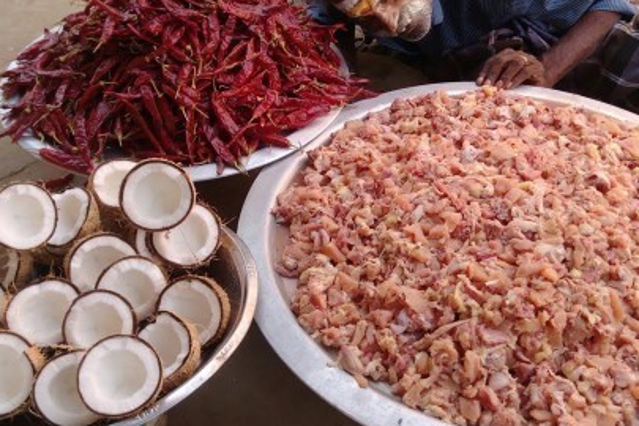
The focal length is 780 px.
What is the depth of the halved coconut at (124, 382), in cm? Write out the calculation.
Opposite edges: (77, 376), (162, 376)
Actual span ≈ 19.5 cm
Apparent span = 162 − 77 = 85 px
Distance from the camera = focal length × actual span ÷ apparent span = 780 × 19.5 ÷ 85 = 178.9 cm
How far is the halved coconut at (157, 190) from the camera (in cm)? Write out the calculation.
Opposite edges: (119, 195), (196, 195)
Actual span ≈ 20.8 cm
Apparent span = 196 − 119 = 77 px
Distance from the camera = focal length × actual span ÷ apparent span = 780 × 20.8 ÷ 77 = 210.7 cm
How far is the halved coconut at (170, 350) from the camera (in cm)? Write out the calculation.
Opposite edges: (157, 312), (187, 378)
Actual span ≈ 17.7 cm
Apparent span = √((187 − 157)² + (378 − 312)²) = 72 px
Distance from the camera = focal length × actual span ÷ apparent span = 780 × 17.7 ÷ 72 = 191.8 cm
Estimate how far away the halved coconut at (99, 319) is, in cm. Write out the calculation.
Opposite edges: (63, 322), (135, 322)
Actual span ≈ 17.7 cm
Apparent span = 135 − 63 = 72 px
Distance from the camera = focal length × actual span ÷ apparent span = 780 × 17.7 ÷ 72 = 191.8 cm
